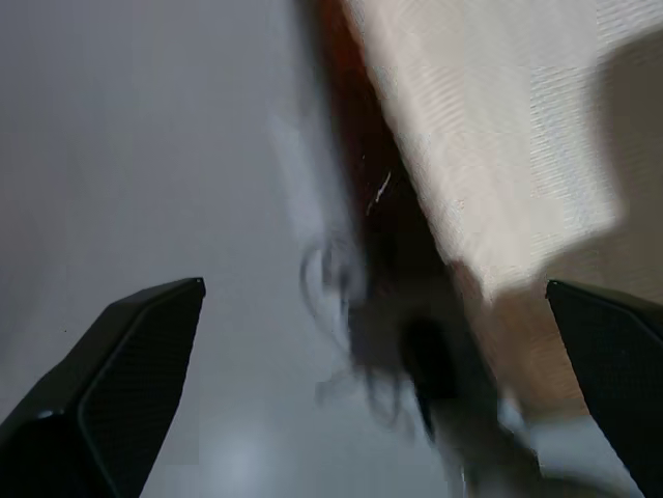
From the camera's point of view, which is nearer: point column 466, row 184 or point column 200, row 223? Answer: Point column 466, row 184.
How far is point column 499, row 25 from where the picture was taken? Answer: Approximately 28.3 centimetres.
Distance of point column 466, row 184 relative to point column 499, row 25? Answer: Approximately 11.5 centimetres.
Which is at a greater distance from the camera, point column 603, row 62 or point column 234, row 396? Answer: Point column 234, row 396.
